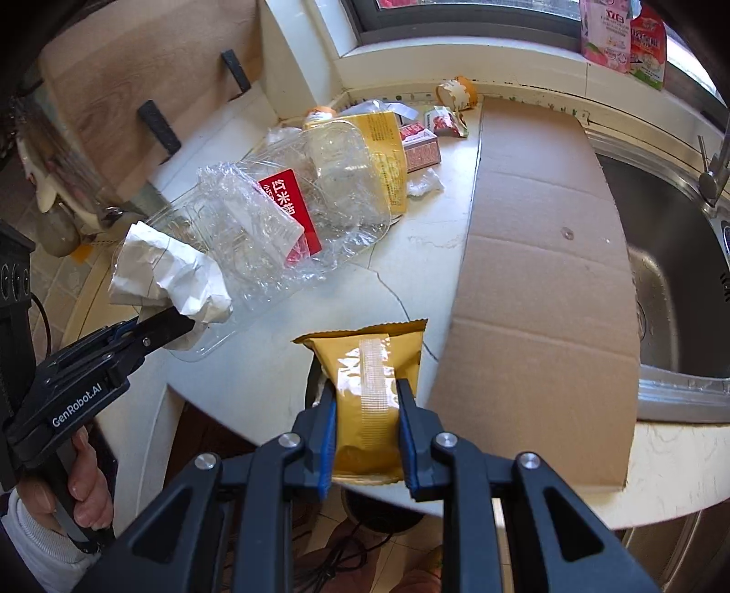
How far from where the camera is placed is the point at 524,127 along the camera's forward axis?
0.27m

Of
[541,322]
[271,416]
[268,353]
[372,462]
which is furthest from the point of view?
[268,353]

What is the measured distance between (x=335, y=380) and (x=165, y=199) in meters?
0.33

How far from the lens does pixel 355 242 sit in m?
0.25

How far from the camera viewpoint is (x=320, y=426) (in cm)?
8.3

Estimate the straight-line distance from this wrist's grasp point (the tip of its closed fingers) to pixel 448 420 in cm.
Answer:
6.7

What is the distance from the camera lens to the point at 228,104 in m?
0.29

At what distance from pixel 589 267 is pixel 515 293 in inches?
3.04

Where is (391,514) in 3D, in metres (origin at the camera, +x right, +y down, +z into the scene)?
(0.072, 0.578, 0.648)

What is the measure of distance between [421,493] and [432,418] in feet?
0.10

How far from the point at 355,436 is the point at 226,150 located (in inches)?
16.47

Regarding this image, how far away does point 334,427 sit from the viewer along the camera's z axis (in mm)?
91

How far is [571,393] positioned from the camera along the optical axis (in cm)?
14.2

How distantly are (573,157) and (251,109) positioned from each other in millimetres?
469

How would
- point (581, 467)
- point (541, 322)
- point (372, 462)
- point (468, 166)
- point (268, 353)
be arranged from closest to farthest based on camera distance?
point (372, 462) → point (581, 467) → point (541, 322) → point (268, 353) → point (468, 166)

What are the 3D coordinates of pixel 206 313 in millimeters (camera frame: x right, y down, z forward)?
(-80, 0, 125)

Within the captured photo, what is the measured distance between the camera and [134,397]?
0.26 meters

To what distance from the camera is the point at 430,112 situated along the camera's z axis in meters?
0.30

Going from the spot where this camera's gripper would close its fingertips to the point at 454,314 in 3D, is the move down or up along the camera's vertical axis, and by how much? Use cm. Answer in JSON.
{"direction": "up", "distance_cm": 3.5}

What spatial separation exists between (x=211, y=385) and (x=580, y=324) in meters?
0.32

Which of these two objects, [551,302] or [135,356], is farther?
[551,302]

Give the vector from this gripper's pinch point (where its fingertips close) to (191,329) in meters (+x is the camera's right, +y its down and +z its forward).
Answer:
(-0.106, -0.026, 0.014)

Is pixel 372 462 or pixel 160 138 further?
pixel 160 138

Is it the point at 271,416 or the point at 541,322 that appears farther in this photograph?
the point at 271,416

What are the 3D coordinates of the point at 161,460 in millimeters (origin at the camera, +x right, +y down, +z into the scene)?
(-253, 183, 239)

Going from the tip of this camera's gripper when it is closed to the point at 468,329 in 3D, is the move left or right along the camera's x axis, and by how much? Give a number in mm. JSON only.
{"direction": "right", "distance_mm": 69}

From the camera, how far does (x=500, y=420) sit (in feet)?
0.50
